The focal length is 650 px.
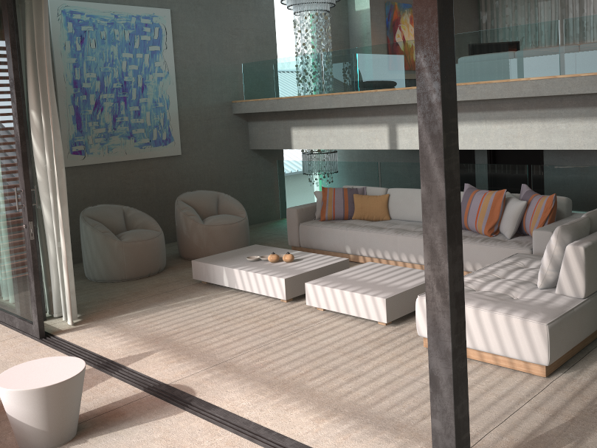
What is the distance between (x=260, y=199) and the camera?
10514mm

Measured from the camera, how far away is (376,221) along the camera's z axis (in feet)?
25.9

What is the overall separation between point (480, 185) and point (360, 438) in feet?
16.7

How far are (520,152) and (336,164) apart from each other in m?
2.64

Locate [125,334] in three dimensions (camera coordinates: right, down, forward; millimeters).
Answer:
(-1428, 909, 5573)

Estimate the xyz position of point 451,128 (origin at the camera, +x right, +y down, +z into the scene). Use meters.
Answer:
(0.65, -0.40, 2.71)

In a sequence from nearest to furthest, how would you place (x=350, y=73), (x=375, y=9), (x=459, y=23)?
(x=350, y=73)
(x=375, y=9)
(x=459, y=23)

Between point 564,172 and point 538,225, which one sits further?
point 564,172

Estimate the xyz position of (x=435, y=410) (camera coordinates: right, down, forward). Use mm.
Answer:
(608, 822, 2942)

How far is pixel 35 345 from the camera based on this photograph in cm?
554

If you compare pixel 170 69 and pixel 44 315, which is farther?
pixel 170 69

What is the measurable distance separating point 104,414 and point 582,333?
314cm

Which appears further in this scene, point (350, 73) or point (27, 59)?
point (350, 73)

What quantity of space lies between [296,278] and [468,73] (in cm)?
315

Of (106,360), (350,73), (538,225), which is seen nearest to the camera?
(106,360)

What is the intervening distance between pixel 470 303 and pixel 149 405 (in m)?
2.19

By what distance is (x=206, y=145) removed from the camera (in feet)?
31.8

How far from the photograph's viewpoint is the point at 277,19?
10621mm

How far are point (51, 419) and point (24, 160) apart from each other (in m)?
2.43

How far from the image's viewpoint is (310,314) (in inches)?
226

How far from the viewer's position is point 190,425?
12.9ft

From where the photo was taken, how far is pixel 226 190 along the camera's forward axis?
10.0m

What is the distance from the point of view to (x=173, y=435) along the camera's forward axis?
12.6 ft
